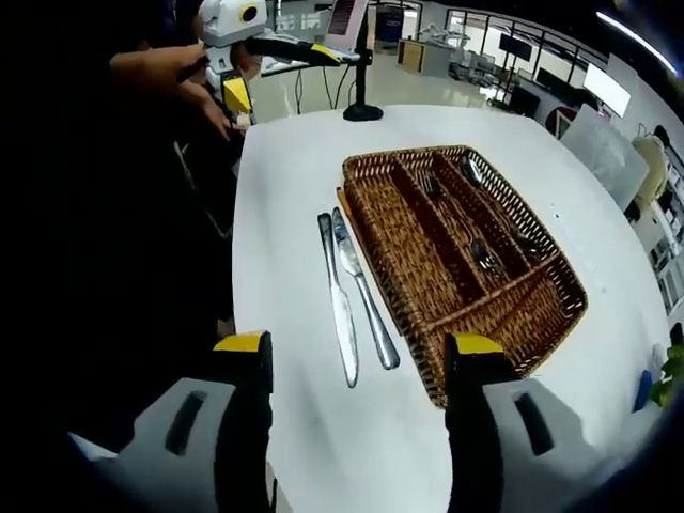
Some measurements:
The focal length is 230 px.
(1) Along the viewing direction, how far away is the white table seen at (299, 192)? Reply in plain English.
Solution: 35.2 cm.
(2) Give me the depth of the wicker tray seen at (502, 310). Reply in plain English.
Solution: Roughly 22.6 cm.
(3) Estimate the distance from the camera to the spot at pixel (184, 142). Reply in plain English.
Solution: Around 41.7 cm.
